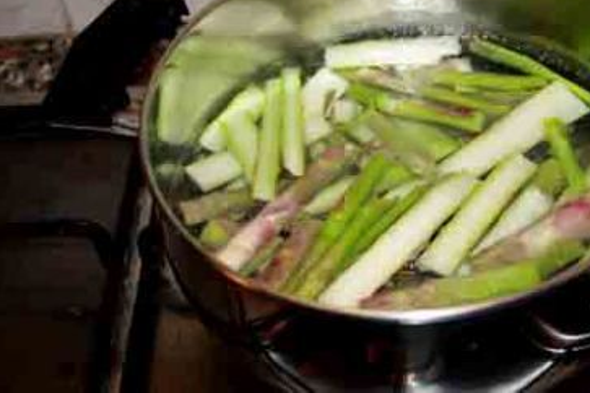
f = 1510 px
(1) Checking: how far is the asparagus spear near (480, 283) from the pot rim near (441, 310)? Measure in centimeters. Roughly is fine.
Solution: 7cm
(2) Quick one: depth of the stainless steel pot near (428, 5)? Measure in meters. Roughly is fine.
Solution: 0.74m
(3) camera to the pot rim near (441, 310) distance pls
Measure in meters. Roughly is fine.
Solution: 0.52m
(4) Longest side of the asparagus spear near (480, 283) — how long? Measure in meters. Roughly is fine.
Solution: 0.09m
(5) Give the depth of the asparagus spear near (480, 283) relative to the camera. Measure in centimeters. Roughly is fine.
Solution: 59cm
